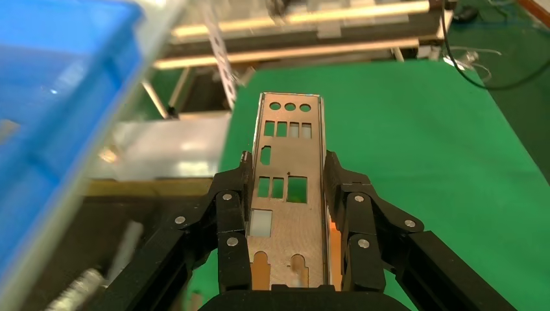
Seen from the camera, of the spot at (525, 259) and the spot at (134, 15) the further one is the spot at (525, 259).
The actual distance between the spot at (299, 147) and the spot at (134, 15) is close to 25 cm.
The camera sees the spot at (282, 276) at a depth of 13 cm.
